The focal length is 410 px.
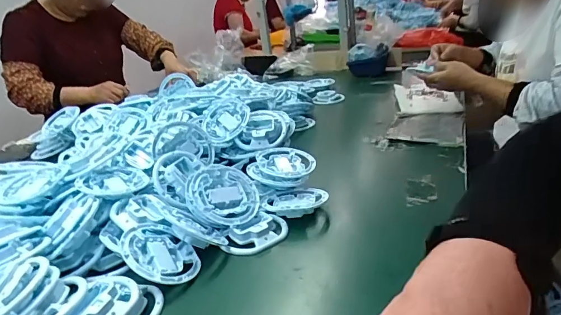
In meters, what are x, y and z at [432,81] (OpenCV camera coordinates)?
(0.344, -0.172, 0.929)

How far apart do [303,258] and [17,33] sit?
4.814ft

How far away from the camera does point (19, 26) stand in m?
1.478

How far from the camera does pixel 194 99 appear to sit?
922 mm

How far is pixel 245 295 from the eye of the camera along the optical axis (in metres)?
0.491

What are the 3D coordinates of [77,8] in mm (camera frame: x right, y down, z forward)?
(-760, -559, 1537)

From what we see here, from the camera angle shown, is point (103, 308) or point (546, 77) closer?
point (103, 308)

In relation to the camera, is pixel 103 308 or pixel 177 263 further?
pixel 177 263

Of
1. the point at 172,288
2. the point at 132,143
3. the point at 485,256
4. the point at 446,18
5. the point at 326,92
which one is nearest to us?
the point at 485,256

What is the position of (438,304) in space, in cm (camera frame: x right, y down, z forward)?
(8.6, 8.0, 22.3)

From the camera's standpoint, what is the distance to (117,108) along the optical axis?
106.4 cm

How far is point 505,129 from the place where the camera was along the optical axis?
0.979 m

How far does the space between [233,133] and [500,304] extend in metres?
0.623

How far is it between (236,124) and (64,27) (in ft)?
3.662

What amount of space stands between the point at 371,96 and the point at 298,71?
16.58 inches

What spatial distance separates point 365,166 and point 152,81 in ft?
3.697

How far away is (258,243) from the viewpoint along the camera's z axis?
58.3 cm

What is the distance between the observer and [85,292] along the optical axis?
479mm

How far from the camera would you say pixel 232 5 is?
249.1 centimetres

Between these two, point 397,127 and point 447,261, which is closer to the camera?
point 447,261

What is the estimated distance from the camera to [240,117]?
81.6cm

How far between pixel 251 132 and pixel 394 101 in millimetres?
587

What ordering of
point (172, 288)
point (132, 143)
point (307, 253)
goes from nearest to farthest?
point (172, 288) < point (307, 253) < point (132, 143)
